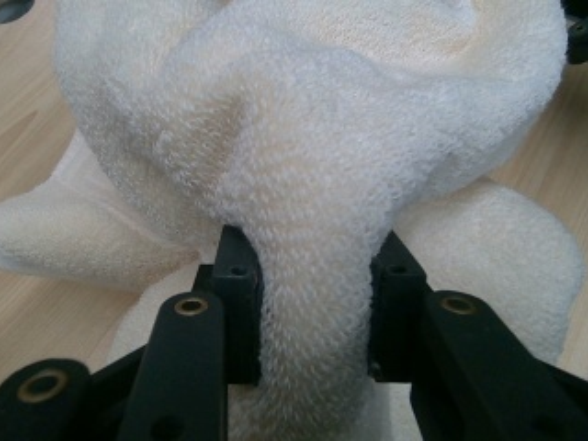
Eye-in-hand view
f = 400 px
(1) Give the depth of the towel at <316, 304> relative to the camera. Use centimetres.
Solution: 8.0 cm.
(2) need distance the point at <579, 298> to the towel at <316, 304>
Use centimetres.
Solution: 23.4 cm.
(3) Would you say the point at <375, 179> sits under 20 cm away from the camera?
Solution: Yes.
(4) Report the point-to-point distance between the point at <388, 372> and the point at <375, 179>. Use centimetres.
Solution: 3.9 cm.
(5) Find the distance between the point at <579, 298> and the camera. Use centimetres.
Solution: 24.6 cm.
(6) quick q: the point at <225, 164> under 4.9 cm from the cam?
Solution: No.
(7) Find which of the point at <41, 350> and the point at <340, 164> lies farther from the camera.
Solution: The point at <41, 350>.
